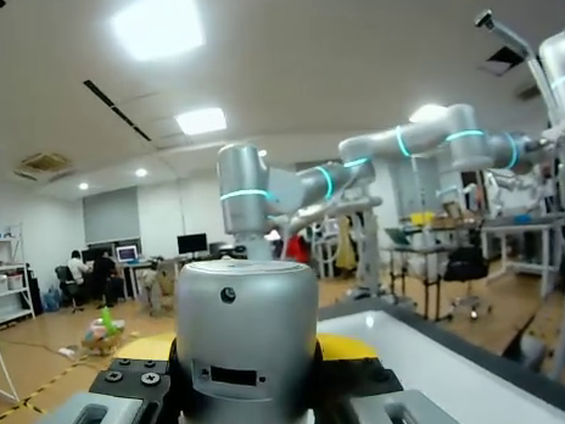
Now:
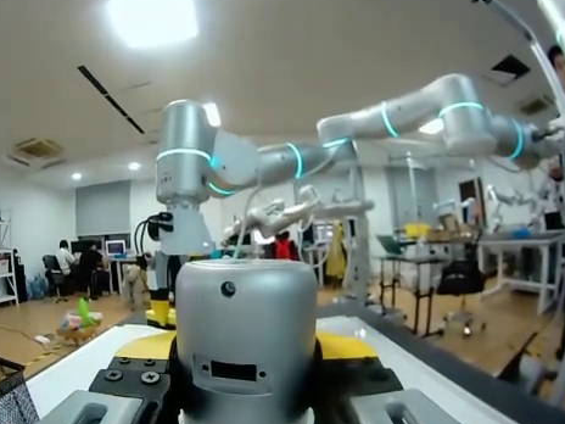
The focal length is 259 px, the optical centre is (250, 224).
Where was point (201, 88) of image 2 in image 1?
[207, 94]
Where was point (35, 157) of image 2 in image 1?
[42, 171]
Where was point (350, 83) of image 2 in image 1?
[350, 81]
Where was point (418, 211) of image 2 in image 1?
[422, 199]
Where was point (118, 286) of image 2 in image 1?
[133, 292]
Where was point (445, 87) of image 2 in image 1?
[451, 116]
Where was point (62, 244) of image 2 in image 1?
[74, 254]
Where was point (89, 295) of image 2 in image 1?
[105, 303]
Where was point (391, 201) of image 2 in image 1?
[395, 190]
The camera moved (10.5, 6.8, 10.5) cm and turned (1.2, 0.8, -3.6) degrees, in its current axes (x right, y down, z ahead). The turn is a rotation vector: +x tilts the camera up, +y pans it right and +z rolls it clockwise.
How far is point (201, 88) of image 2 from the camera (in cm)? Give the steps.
Match in image 1: (207, 94)
Lens distortion: too large to triangulate
Depth ≈ 254.7 cm
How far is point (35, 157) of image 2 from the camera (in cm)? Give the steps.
Match in image 1: (42, 171)
Lens distortion: too large to triangulate
Depth ≈ 321.8 cm
